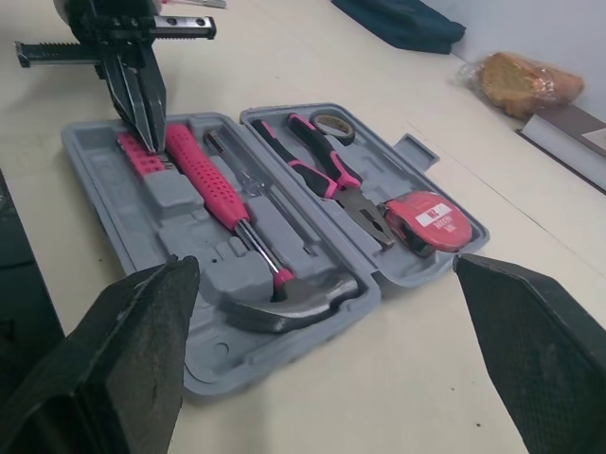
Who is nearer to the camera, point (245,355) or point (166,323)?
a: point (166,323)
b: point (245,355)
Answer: a
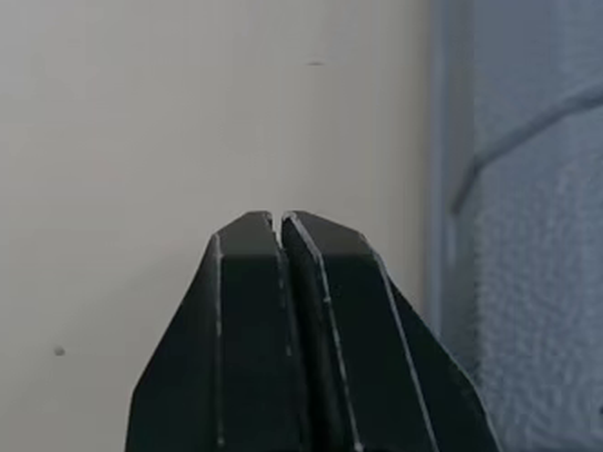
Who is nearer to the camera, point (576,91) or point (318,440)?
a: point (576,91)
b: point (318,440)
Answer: b
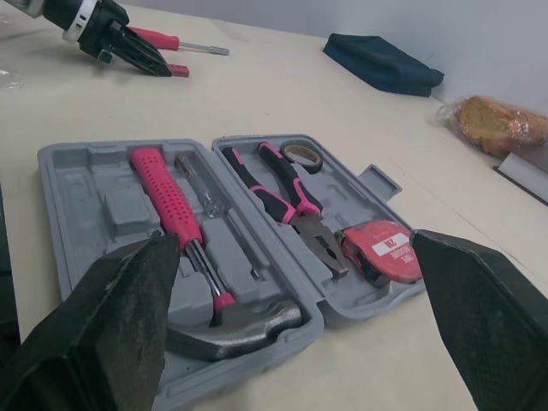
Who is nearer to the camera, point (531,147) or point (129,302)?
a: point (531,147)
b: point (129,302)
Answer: b
